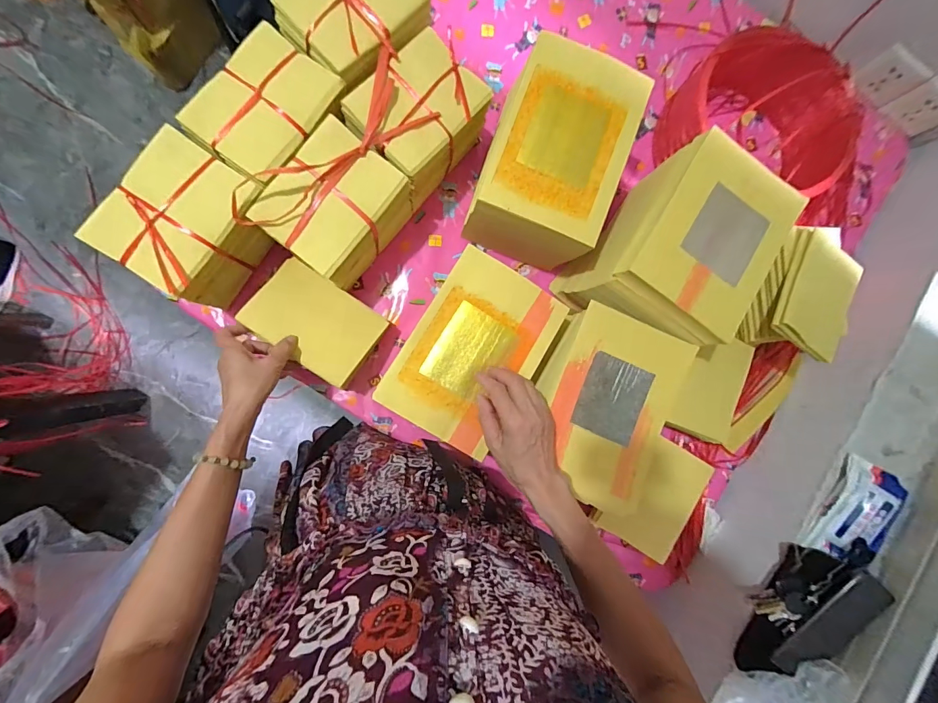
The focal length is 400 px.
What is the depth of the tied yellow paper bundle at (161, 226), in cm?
50.8
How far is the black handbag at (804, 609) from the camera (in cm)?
53.0
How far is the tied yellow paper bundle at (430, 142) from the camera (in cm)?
57.0
